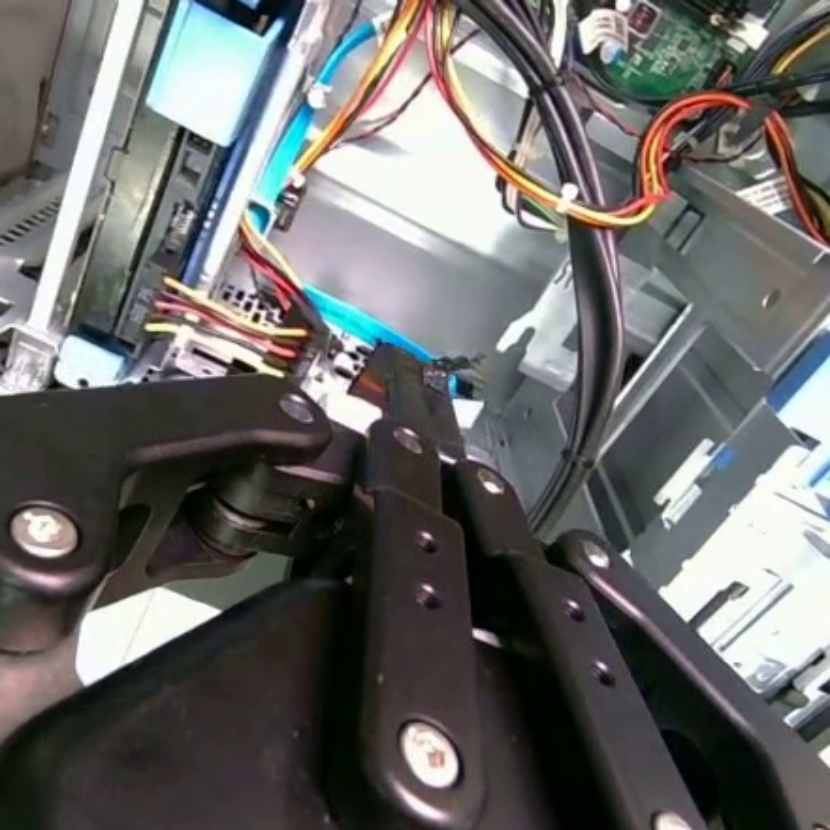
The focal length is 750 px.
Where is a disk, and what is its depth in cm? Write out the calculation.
Position in the image: (191, 113)
Edge pixels: (162, 49), (255, 86)
Span in the image = √((255 − 162)² + (86 − 49)²) = 100 px
Real span ≈ 2.2 cm
Depth = focal length × real span ÷ span in the image = 750 × 2.2 ÷ 100 = 16.5 cm
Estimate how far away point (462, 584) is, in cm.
8.8
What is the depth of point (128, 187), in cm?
19.2
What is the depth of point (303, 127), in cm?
25.6
